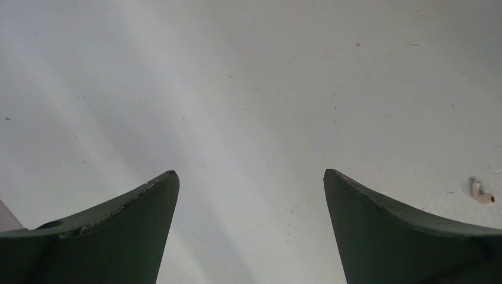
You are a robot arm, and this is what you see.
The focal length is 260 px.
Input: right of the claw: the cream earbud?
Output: yes
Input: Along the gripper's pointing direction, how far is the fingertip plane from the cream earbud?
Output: 62 millimetres
